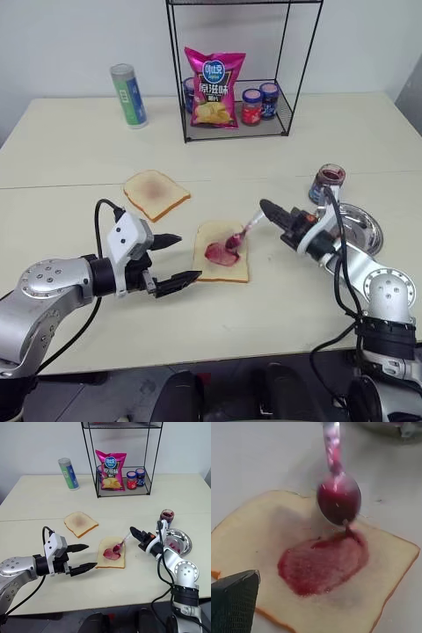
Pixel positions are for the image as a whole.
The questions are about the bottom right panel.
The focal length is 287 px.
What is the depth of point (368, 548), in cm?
20.6
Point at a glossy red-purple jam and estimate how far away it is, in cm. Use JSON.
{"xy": [321, 564], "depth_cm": 19.4}
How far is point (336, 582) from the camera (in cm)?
18.6
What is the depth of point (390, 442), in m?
0.32
